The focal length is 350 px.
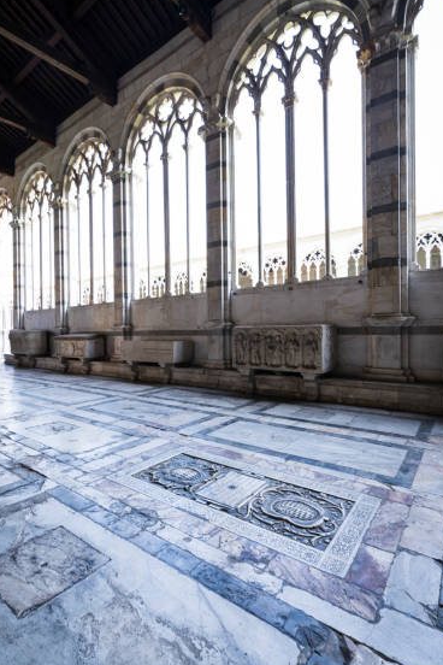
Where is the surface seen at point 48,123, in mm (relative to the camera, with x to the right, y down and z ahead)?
(-5339, -6455, 10669)

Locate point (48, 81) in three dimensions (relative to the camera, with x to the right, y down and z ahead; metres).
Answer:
(-4.84, -7.03, 9.66)

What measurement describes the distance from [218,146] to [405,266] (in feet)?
13.9

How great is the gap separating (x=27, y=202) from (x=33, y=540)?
538 inches

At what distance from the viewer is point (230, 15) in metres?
6.54

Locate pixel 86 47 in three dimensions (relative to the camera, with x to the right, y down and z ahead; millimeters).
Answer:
(-3266, -6867, 8317)

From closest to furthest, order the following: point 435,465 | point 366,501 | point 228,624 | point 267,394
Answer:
point 228,624 → point 366,501 → point 435,465 → point 267,394

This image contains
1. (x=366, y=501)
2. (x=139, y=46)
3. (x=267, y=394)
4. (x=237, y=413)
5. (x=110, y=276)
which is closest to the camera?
(x=366, y=501)

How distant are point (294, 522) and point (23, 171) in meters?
14.5

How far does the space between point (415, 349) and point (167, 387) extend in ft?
14.3

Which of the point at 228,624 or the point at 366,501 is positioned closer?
the point at 228,624

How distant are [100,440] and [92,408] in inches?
60.8

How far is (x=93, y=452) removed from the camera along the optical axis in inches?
129

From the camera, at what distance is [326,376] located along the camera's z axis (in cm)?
543

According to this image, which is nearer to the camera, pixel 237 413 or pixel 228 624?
pixel 228 624

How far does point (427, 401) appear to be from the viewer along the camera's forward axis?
174 inches

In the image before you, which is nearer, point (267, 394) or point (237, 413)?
point (237, 413)

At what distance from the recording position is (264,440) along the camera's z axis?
3.55 meters

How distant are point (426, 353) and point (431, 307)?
2.09 feet

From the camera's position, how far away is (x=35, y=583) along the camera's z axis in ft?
5.16

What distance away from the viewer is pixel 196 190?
25.4 feet

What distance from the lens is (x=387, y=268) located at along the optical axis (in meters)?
4.95

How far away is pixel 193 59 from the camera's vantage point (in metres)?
7.16
